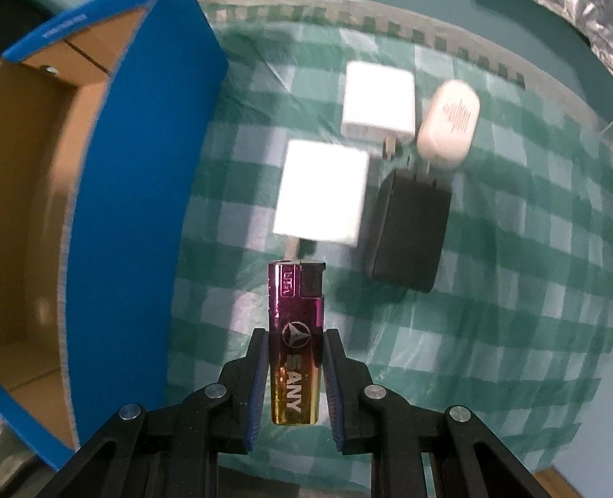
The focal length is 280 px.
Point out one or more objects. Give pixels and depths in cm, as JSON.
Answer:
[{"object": "lighter", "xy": [296, 342], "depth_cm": 11.2}]

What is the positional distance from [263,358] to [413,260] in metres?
0.093

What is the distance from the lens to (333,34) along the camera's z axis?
18.8 centimetres

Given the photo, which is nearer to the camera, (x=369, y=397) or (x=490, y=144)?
(x=369, y=397)

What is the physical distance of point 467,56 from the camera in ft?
0.596

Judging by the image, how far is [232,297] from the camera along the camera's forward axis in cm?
18.8

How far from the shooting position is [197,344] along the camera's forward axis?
0.189 m

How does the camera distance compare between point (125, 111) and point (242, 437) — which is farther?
point (125, 111)

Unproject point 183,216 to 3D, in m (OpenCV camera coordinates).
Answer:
(-0.087, -0.024, 0.187)

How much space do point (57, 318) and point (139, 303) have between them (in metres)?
0.163

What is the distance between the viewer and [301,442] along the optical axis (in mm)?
183

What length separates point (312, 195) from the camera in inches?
6.29

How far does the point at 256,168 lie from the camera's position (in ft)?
0.622

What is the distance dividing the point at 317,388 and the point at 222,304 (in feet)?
0.333

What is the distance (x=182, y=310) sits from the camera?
189 mm

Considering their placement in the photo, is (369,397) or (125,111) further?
(125,111)

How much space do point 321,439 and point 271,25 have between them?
13.57 inches

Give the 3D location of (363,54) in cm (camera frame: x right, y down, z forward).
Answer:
(4.7, -15.8, 18.7)
